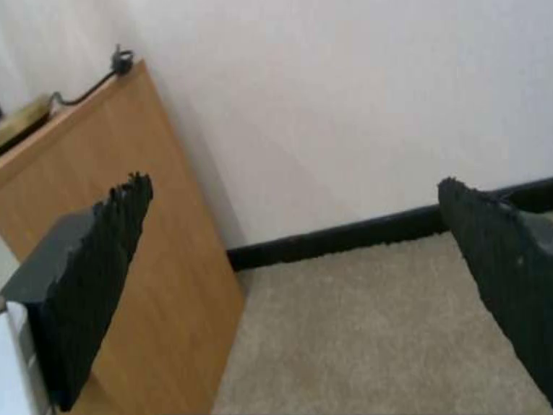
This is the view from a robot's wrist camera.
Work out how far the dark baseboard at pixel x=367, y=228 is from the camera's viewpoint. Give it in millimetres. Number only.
722

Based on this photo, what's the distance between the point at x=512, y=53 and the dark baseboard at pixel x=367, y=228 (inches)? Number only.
12.9

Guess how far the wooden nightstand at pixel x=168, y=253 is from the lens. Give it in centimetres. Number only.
60.4

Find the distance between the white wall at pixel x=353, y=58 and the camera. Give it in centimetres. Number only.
57.0

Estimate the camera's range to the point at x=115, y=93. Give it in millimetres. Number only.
536

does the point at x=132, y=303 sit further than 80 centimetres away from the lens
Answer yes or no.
No.

